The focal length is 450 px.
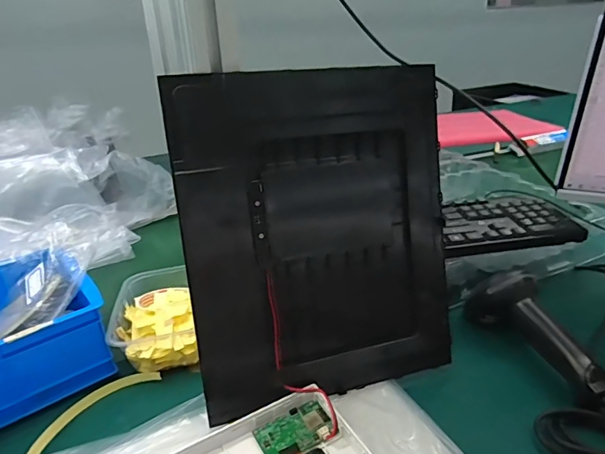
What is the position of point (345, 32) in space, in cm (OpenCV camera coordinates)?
(7.2, -32.3, 74.9)

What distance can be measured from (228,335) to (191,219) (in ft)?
0.345

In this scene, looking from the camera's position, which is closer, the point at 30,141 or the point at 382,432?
the point at 382,432

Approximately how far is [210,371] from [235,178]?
0.548 feet

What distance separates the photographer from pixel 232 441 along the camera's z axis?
1.258 feet

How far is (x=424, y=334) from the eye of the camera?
0.436 m

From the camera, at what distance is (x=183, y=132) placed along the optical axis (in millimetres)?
350

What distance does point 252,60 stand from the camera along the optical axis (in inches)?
35.41

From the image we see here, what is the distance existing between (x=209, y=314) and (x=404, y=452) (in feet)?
0.649

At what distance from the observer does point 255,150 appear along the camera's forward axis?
372 mm

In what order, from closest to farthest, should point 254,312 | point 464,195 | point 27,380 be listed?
point 254,312, point 27,380, point 464,195

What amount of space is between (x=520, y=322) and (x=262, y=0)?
691 mm

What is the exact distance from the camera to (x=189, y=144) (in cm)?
35.1

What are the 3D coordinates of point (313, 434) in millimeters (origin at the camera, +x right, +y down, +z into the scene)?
(9, 176, 383)

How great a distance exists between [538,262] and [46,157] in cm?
74.5

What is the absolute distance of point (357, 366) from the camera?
0.428 m

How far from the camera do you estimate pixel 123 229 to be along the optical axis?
755mm

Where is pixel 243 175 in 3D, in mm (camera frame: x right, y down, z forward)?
(-48, -42, 369)

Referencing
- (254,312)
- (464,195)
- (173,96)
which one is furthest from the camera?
(464,195)

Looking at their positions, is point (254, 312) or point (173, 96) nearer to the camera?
point (173, 96)

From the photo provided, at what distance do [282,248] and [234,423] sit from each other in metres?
0.154

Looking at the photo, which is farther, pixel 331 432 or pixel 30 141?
pixel 30 141

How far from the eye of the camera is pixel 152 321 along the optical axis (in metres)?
0.494
